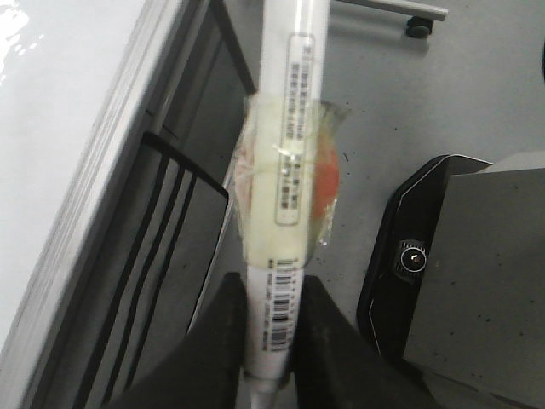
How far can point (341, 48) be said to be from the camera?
3.755 feet

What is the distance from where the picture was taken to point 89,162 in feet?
0.805

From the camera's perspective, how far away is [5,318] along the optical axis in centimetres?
22.7

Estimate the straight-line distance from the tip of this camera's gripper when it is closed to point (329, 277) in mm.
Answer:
937

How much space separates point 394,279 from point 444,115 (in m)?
0.458

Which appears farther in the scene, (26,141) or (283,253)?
(26,141)

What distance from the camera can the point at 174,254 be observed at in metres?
0.475

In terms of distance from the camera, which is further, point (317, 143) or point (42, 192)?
point (42, 192)

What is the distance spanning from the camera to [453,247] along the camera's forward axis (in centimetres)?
73.6

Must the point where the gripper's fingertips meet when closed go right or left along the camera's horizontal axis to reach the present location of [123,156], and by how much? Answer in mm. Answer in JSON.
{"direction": "left", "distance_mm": 91}

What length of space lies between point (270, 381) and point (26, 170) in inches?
7.40

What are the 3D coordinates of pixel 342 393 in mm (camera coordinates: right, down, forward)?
(11, 32, 65)

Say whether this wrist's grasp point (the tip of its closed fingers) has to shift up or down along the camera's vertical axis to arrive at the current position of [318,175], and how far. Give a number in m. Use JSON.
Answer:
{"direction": "up", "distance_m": 0.036}

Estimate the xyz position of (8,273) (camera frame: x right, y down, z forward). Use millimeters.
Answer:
(-141, 46, 226)

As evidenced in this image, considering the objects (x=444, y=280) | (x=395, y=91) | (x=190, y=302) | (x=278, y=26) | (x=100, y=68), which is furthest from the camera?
(x=395, y=91)

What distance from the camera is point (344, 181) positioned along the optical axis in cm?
106.9

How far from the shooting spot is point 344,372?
7.1cm

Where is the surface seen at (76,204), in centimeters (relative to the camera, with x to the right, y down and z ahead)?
(-11.3, 1.0, 24.2)

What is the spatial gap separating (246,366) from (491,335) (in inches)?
22.62

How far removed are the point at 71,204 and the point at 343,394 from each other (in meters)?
0.218

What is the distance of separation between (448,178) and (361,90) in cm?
34.9

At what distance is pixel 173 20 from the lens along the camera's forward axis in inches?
10.63

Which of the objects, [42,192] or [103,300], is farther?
[103,300]

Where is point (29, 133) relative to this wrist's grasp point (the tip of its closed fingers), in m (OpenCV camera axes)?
(-0.130, -0.062, 0.110)

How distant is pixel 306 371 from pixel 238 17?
1.464ft

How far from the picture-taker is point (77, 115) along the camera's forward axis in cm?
24.1

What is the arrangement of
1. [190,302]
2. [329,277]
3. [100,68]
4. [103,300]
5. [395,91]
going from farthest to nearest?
[395,91] > [329,277] > [190,302] > [103,300] > [100,68]
